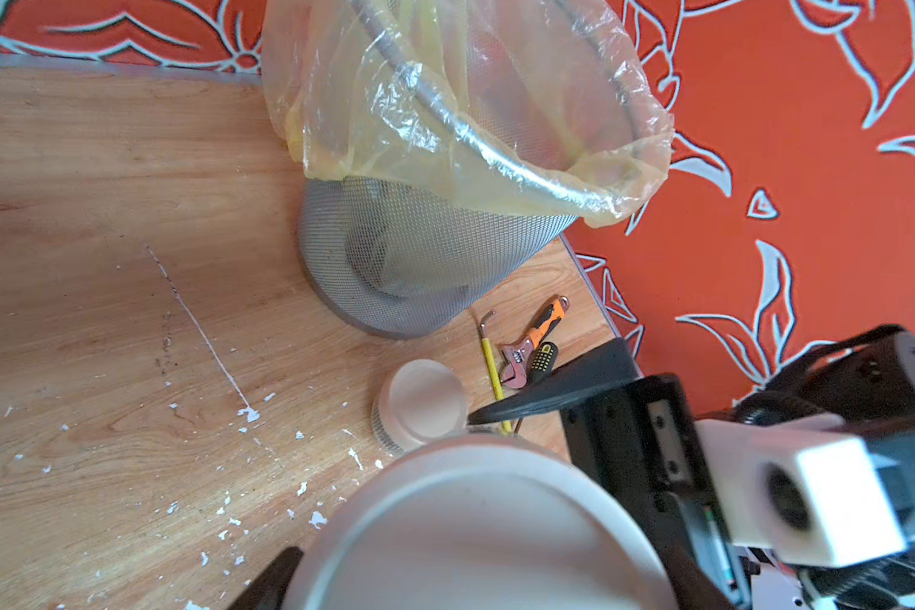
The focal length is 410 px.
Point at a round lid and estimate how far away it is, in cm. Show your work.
Location: (480, 588)
Edge pixels: (295, 573), (663, 573)
Span in the image = 663 - 295 = 368 px
Actual span ≈ 7.0 cm
Distance = focal length × actual span / span in the image = 410 × 7.0 / 368 = 7.8 cm
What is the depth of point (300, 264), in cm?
44.5
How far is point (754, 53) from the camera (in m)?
0.542
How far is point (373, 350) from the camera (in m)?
0.454
